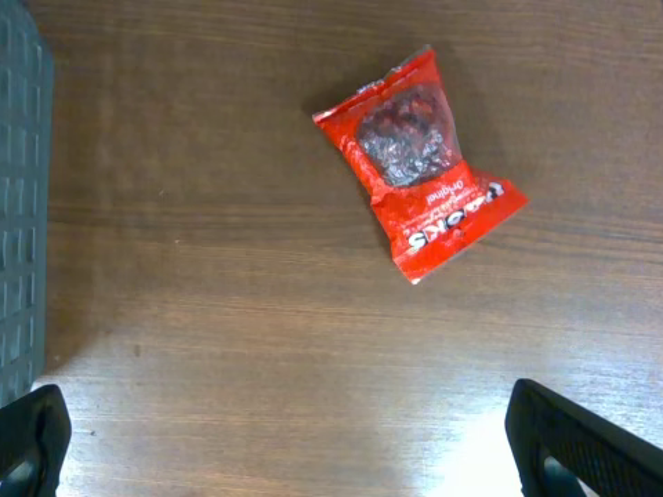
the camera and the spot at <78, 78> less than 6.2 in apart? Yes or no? No.
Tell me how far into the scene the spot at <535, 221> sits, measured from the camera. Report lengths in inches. Looks like 16.7 in.
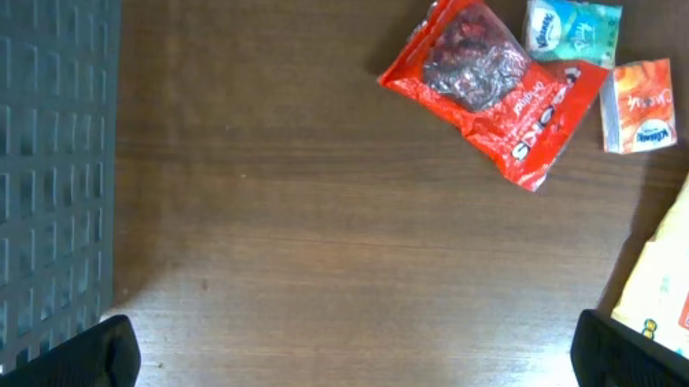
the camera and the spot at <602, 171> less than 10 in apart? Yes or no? No.
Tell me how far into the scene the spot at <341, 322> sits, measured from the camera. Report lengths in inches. Looks like 16.5 in.
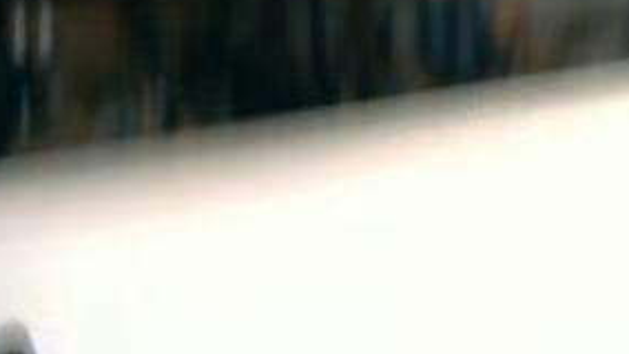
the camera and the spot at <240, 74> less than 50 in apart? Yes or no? Yes.
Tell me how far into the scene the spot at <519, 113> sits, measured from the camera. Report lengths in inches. Looks like 27.5 in.
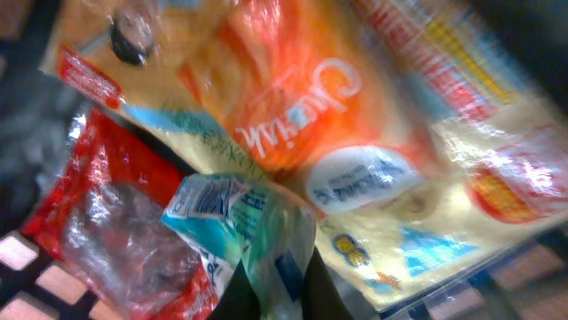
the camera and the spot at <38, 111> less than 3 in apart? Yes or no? No.
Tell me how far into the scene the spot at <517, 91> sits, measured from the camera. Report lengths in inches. Looks like 3.5 in.
